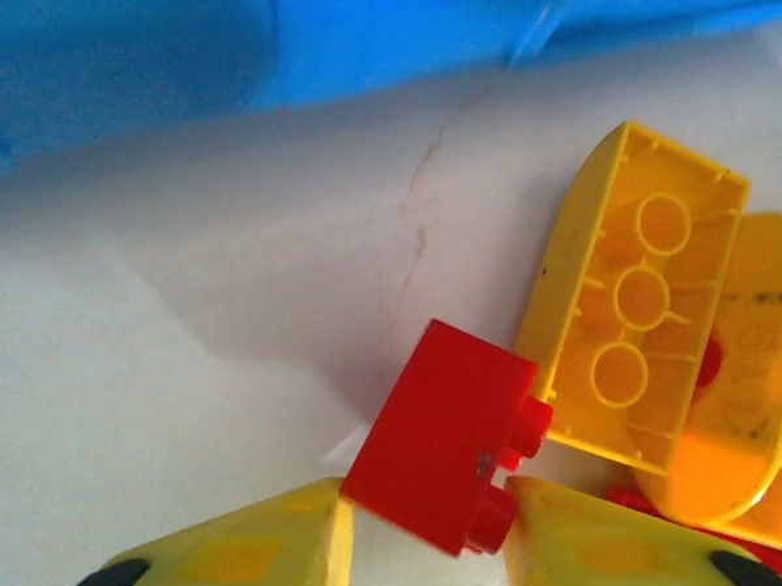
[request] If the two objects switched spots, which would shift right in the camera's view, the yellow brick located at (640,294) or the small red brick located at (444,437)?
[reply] The small red brick
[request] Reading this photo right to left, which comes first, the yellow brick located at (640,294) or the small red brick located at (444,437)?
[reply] The yellow brick
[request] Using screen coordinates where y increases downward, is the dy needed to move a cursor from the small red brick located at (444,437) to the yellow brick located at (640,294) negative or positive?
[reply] Negative
